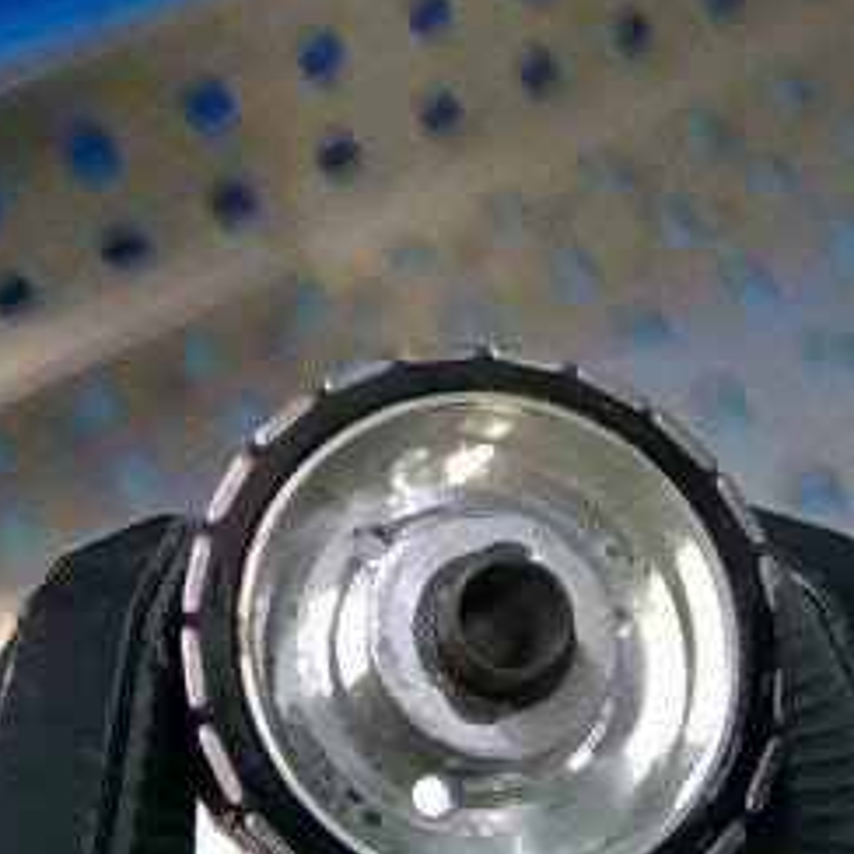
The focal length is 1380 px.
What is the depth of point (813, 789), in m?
0.076
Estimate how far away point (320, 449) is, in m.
0.087
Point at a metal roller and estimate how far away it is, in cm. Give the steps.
Pixel: (477, 645)
Edge pixels: (187, 656), (771, 656)
Apparent size = 771 − 187 = 584 px
True size ≈ 3.5 cm
Distance from the camera = focal length × true size ÷ apparent size = 1380 × 3.5 ÷ 584 = 8.3 cm
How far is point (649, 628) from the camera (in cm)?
8.4
